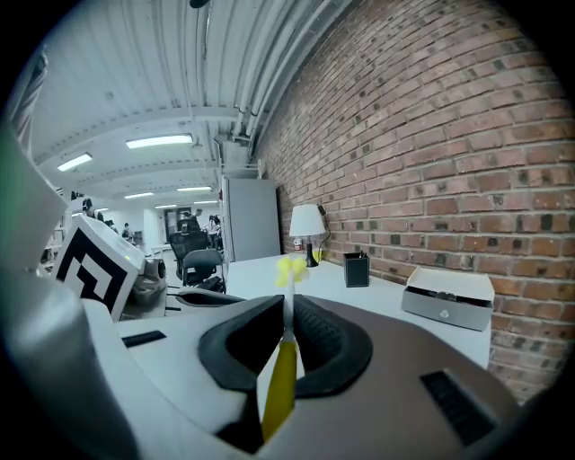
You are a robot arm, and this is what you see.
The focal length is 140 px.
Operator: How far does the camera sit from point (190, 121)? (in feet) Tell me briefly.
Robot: The z-distance from the camera to point (190, 121) is 5.3 ft.
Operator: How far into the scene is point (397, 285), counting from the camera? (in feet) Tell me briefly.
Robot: Along the camera's viewing axis, point (397, 285) is 1.4 ft out.
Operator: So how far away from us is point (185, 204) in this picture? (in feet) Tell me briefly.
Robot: The distance between the lens and point (185, 204) is 11.5 ft.
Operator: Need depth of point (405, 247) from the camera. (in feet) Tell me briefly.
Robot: Relative to the camera, point (405, 247) sits at a depth of 1.4 ft.
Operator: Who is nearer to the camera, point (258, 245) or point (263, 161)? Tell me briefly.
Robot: Between point (258, 245) and point (263, 161), the one more in the foreground is point (258, 245).
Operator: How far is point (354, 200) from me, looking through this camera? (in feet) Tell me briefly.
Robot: From the viewpoint of this photo, point (354, 200) is 2.1 ft away.
